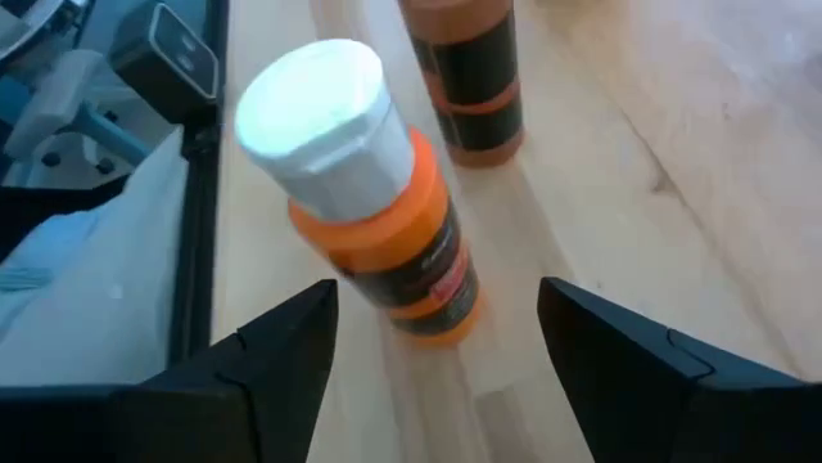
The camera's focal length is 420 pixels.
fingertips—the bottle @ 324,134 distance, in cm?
roughly 6.2cm
